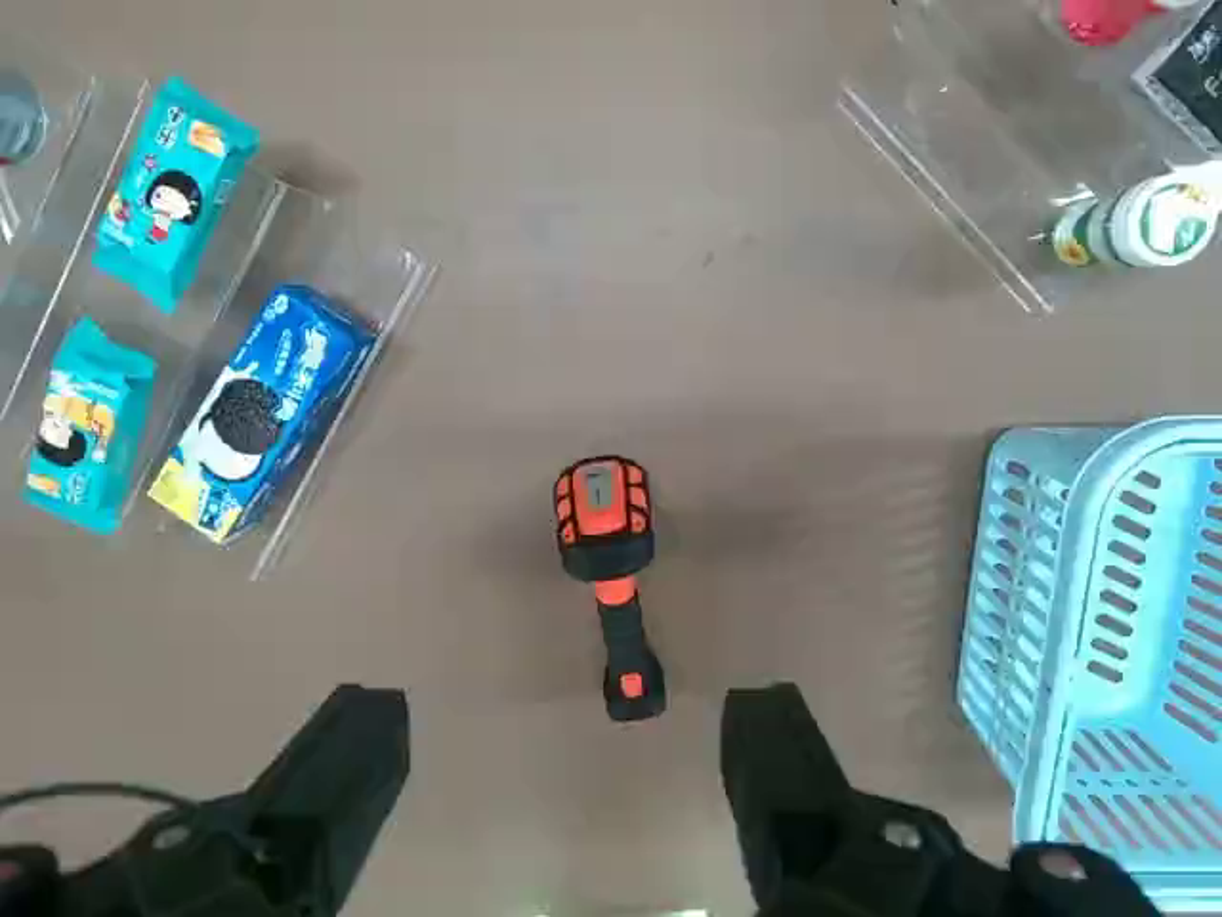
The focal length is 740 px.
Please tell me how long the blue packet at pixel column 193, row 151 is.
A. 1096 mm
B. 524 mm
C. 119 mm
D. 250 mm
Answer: C.
